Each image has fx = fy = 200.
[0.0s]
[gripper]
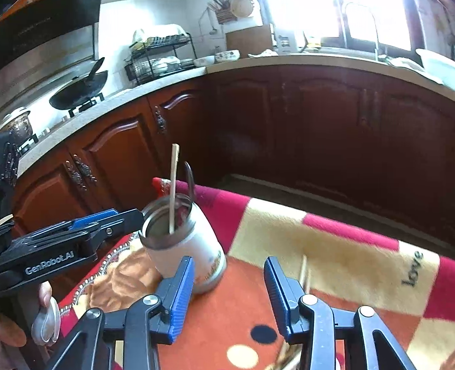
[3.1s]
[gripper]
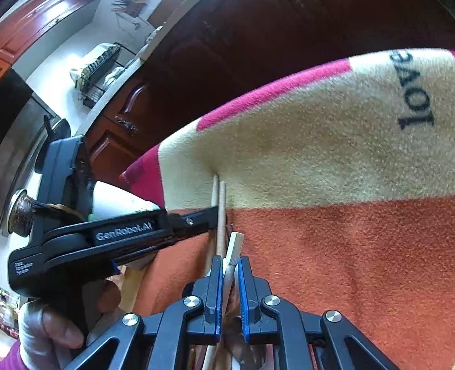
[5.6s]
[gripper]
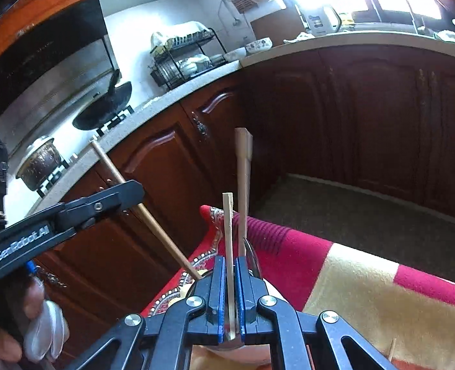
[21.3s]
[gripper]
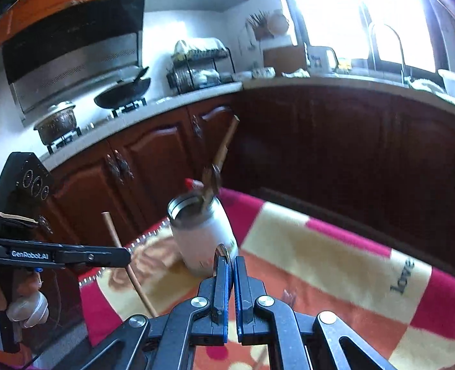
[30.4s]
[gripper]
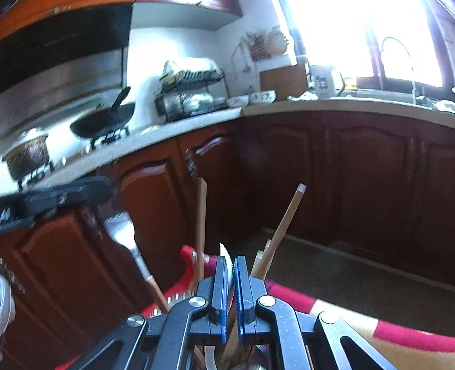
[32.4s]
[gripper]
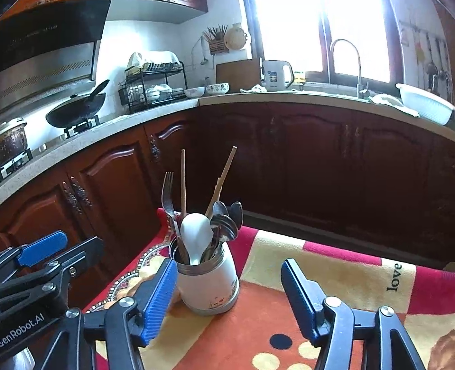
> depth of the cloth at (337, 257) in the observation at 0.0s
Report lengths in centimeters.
23.1 cm.
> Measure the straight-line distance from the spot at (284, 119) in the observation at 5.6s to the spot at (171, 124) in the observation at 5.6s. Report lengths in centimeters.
53.4 cm.
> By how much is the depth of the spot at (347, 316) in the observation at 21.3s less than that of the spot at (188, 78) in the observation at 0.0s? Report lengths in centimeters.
67.6 cm.
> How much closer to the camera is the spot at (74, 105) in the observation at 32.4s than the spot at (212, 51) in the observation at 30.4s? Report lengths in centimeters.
79.3 cm.
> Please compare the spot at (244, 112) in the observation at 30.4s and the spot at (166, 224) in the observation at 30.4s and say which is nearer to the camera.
The spot at (166, 224) in the observation at 30.4s.
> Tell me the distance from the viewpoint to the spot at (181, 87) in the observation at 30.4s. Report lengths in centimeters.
113.2 cm.
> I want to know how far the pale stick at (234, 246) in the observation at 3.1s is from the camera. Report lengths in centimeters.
12.1 cm.
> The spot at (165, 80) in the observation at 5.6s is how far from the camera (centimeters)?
109.5 cm.
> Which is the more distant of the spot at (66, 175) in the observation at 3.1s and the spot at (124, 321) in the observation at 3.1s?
The spot at (66, 175) in the observation at 3.1s.
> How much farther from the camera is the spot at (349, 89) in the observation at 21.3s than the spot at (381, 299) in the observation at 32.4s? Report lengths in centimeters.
42.1 cm.
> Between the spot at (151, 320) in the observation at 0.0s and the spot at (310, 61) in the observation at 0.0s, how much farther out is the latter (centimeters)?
57.2 cm.
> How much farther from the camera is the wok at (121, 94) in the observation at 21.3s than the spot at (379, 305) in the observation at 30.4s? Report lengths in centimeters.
25.0 cm.
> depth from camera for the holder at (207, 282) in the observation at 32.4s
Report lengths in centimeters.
24.3 cm.
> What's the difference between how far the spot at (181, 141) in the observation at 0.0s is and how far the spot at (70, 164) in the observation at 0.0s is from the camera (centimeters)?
41.1 cm.
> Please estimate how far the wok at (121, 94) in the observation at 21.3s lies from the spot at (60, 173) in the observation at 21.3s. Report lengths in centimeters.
46.3 cm.
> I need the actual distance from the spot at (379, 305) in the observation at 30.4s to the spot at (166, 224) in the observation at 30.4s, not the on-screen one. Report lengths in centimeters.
98.6 cm.
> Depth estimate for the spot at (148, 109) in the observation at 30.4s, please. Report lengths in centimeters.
113.7 cm.
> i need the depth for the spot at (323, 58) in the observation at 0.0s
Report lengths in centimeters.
58.8 cm.
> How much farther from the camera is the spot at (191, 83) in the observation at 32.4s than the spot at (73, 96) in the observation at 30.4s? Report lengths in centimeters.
76.5 cm.
